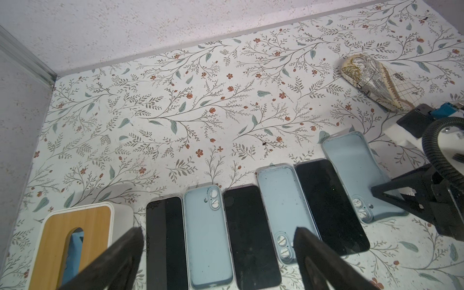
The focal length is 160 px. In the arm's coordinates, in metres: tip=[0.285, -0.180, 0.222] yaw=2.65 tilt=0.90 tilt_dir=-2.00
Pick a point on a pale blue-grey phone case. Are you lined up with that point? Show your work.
Pale blue-grey phone case: at (208, 252)
Going straight down, the gripper lands at: (230, 227)
Offset right in the image ~ -0.037 m
Offset up in the image ~ -0.036 m
Image right, in the arm's axes = (cos(yaw), sin(yaw)) = (cos(2.65), sin(2.65)) = (-0.882, 0.472)
Image up, in the arm's axes = (-sin(yaw), cos(yaw)) = (-0.472, -0.882)
Move = offset right * image right + offset up * image up = -0.037 * (-0.882, 0.472) + (-0.036) * (-0.472, -0.882) = (0.050, 0.014) m
Goal = tip + move = (0.285, -0.180) + (0.050, 0.014) = (0.335, -0.166) m
Distance to move = sqrt(0.050**2 + 0.014**2) = 0.052 m
Lined up (within 0.02 m)? 0.052 >= 0.02, so no
